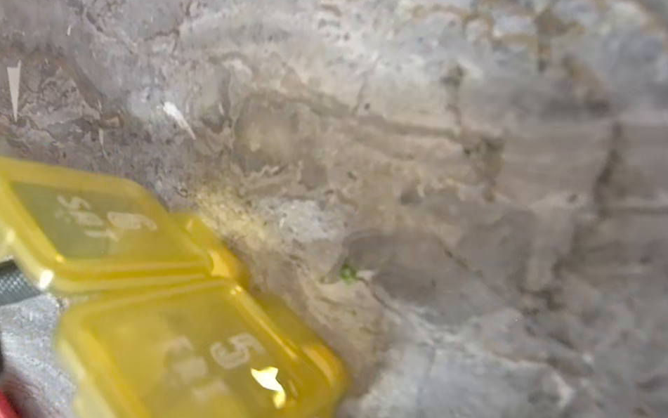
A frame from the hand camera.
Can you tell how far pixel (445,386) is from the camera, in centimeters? 9.7 cm
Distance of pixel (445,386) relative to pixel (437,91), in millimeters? 50 mm
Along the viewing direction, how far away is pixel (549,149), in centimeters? 8.8 cm
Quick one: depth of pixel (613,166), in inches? 3.4 in
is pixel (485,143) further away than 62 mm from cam yes
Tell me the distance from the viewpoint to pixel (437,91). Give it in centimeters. 9.4 cm
